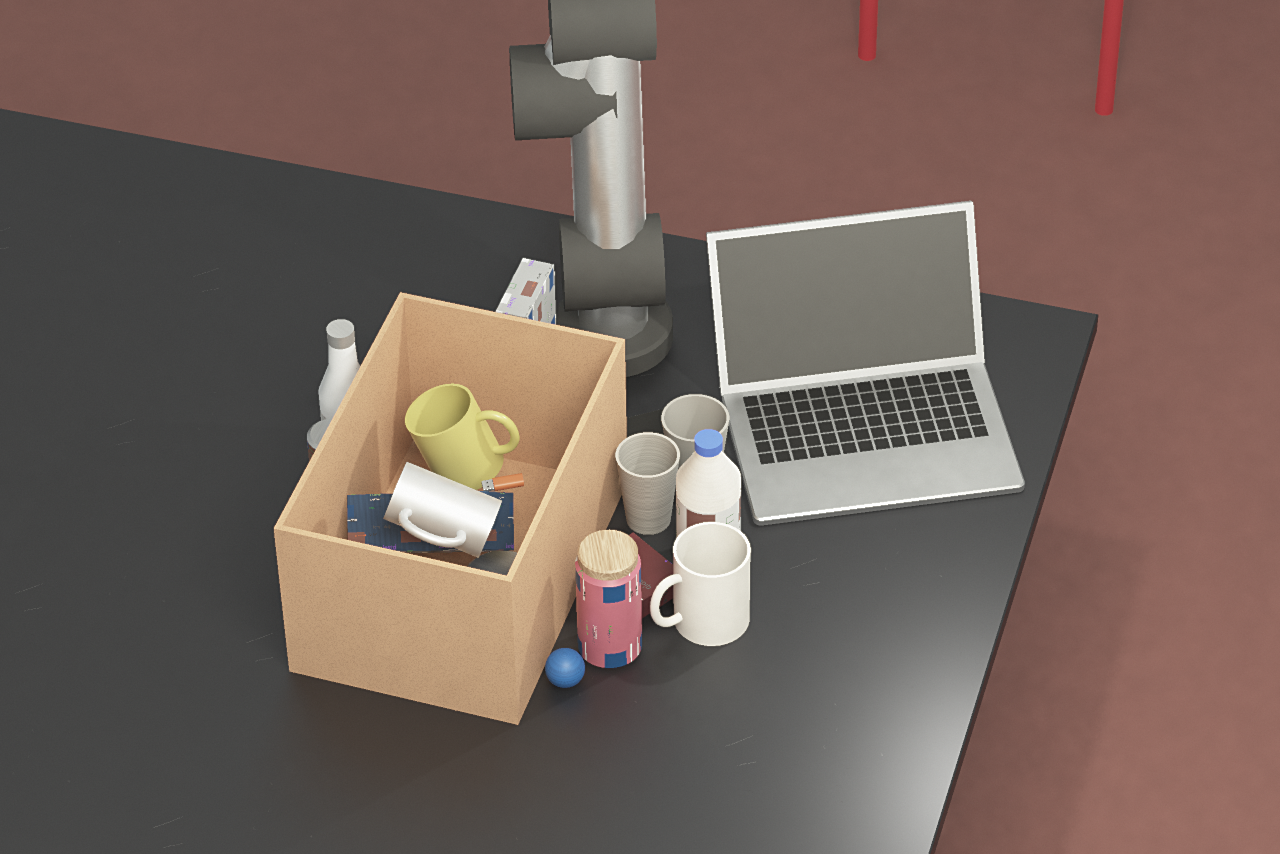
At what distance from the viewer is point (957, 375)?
447.7 centimetres

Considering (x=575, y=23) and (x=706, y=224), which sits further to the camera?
(x=706, y=224)

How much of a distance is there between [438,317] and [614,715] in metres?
0.494

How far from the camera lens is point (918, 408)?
444.0 centimetres

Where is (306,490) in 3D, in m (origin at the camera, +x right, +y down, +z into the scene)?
(-0.350, 0.067, 4.081)

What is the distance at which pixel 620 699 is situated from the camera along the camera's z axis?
4143 mm

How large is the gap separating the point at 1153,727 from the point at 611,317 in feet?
3.361

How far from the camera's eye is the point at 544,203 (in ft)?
18.922

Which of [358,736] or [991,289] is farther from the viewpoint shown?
[991,289]

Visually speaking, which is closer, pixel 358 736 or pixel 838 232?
pixel 358 736

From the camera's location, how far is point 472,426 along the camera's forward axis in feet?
13.778

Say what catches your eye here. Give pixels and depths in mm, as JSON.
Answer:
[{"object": "jar", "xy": [608, 599], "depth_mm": 4092}, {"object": "plug", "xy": [503, 482], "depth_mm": 4199}]

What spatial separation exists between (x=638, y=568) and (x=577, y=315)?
0.516 meters

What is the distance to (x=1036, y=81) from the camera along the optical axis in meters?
5.959

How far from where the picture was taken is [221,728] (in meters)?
4.119

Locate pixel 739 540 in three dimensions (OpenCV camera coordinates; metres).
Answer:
(0.107, 0.122, 4.175)

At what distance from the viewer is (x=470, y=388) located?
14.244 feet

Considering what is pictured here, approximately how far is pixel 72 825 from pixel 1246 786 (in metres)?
1.641
